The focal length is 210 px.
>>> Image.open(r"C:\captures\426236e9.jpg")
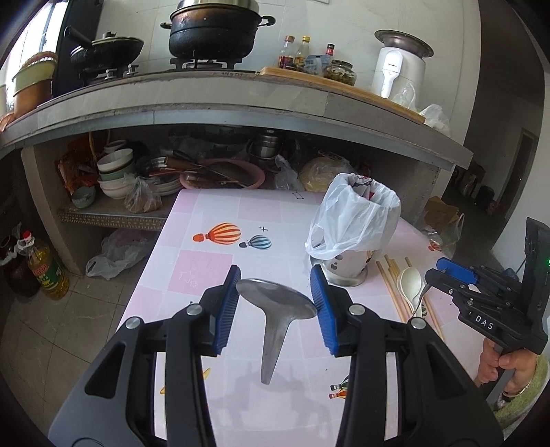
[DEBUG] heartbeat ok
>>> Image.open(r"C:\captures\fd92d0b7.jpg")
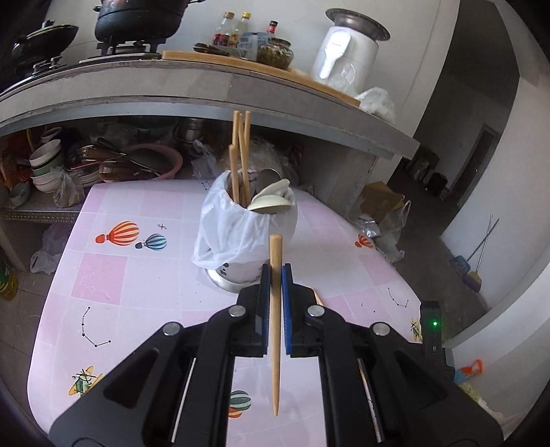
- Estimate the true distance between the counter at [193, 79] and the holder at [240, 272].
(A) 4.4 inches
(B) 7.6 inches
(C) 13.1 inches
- C
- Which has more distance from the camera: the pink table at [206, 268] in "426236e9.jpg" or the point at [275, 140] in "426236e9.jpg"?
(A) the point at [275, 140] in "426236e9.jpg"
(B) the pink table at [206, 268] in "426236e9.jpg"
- A
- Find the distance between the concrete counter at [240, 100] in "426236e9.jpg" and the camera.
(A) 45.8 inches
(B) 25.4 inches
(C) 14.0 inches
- C
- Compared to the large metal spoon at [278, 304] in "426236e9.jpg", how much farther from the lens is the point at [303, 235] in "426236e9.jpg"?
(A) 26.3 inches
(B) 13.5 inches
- B
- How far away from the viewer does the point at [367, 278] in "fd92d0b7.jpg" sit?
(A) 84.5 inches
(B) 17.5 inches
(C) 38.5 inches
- B
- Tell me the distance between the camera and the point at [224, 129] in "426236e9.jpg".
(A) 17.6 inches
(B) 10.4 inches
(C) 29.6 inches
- C
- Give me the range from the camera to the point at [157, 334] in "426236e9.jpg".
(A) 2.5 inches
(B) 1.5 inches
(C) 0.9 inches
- A
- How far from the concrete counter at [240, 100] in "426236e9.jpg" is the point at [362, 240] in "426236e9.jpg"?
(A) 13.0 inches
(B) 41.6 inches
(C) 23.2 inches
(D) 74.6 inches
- A
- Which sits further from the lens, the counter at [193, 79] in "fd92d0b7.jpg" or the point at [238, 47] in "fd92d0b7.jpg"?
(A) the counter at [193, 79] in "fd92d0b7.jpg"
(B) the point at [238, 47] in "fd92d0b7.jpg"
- B
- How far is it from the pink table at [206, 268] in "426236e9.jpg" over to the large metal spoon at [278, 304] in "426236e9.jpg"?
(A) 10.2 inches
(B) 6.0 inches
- A
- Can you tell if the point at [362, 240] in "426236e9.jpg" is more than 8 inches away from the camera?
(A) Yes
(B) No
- A
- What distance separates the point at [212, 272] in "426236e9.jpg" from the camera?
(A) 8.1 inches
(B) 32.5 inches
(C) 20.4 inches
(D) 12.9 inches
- D
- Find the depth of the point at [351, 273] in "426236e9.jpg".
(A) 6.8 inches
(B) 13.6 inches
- B
